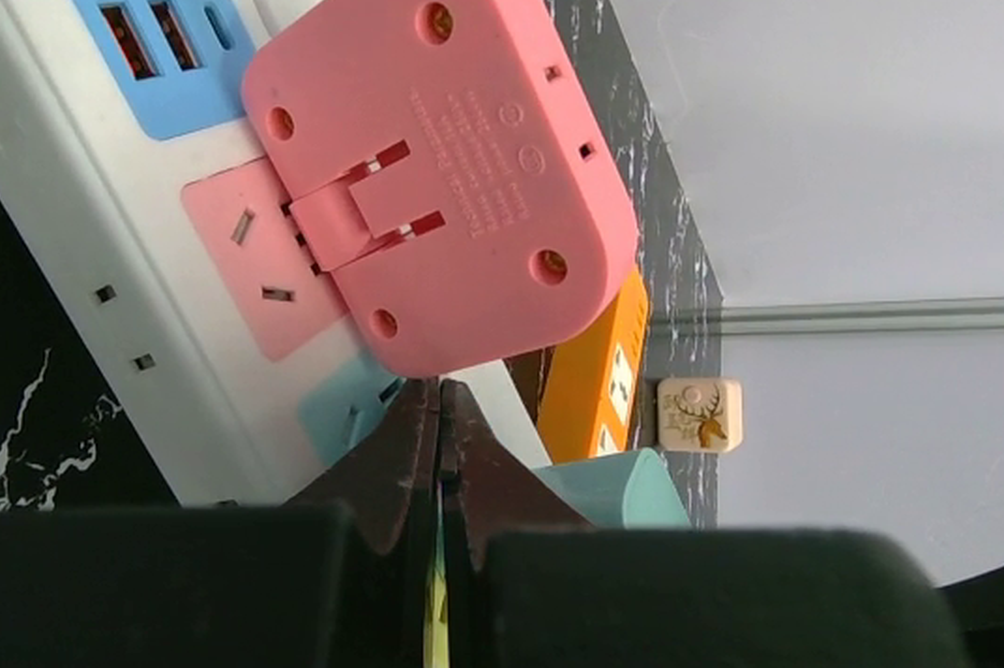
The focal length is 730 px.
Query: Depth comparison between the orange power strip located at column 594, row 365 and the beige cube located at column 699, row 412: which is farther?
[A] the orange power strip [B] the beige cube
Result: B
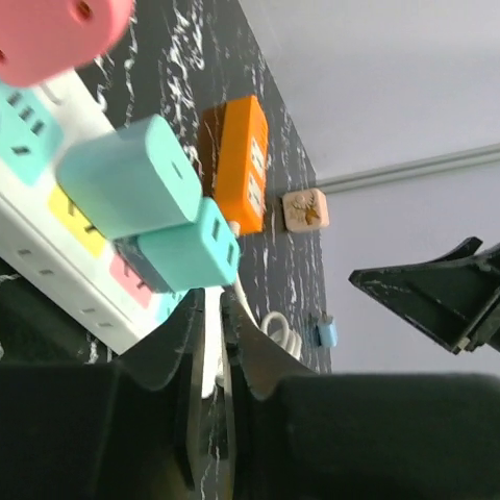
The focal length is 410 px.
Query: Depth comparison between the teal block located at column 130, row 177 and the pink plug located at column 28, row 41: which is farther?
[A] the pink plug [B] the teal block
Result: B
